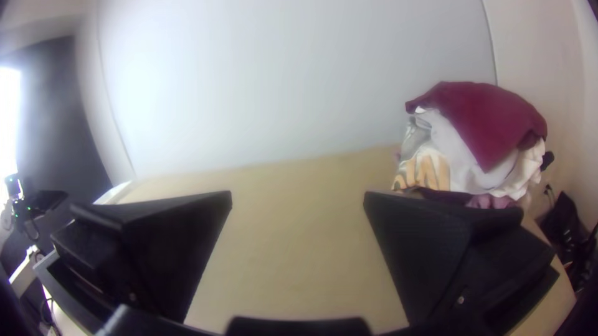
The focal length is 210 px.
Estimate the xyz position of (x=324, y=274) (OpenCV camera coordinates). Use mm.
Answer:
(32, 170, 239)

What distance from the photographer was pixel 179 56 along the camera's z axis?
715 millimetres

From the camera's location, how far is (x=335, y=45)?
588 millimetres

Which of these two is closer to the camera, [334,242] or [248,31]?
[334,242]

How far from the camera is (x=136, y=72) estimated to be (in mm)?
800

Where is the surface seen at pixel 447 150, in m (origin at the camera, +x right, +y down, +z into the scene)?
(0.198, 0.011, 0.238)

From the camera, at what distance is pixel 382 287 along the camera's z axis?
193 millimetres

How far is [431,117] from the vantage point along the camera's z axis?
31.1 cm

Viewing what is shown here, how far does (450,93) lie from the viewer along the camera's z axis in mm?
267

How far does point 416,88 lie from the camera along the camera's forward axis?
0.58 meters

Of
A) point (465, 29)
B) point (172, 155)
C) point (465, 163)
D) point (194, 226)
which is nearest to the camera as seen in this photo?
point (194, 226)

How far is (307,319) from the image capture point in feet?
0.58

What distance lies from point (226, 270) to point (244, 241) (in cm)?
6.9

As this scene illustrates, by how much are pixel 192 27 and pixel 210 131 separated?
0.43 meters

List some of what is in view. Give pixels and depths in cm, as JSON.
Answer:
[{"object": "maroon cloth", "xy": [480, 118], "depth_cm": 19.3}]

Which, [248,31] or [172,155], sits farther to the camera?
[172,155]

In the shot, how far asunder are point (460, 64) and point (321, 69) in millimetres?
468

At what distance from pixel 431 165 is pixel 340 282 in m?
0.21
